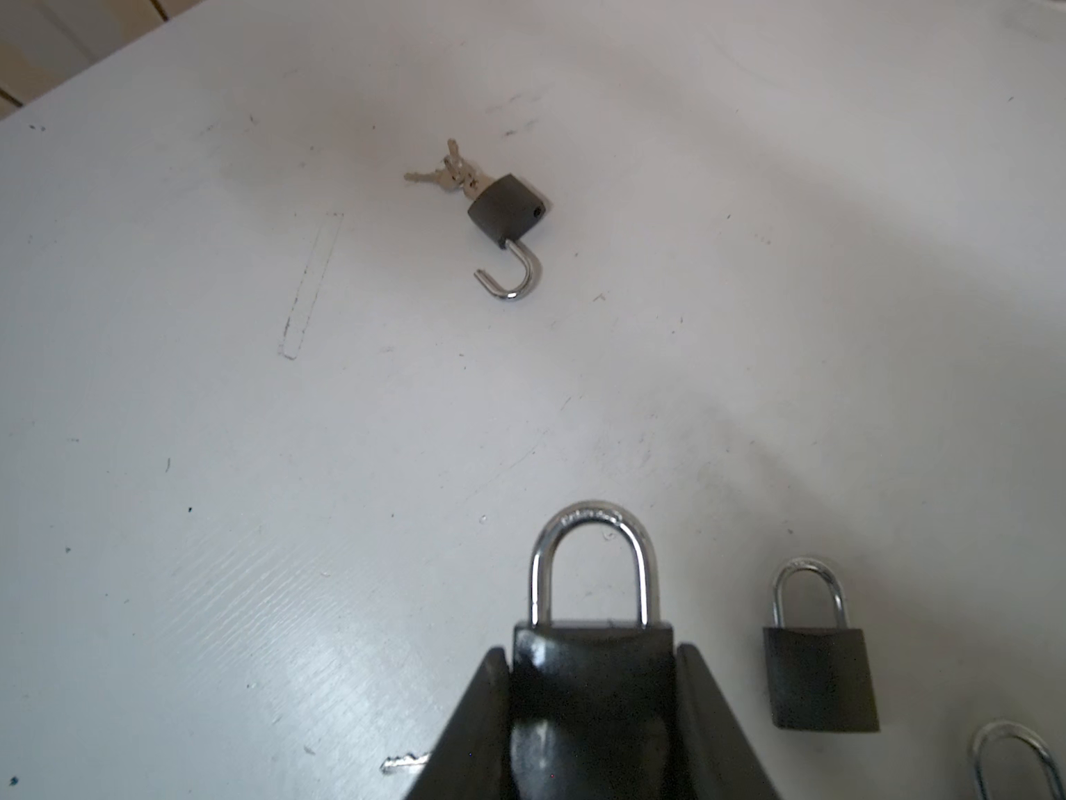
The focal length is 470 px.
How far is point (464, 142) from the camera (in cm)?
28.5
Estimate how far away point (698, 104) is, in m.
0.276
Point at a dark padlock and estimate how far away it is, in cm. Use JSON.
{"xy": [593, 752], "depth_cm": 7.2}
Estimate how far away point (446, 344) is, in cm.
23.2
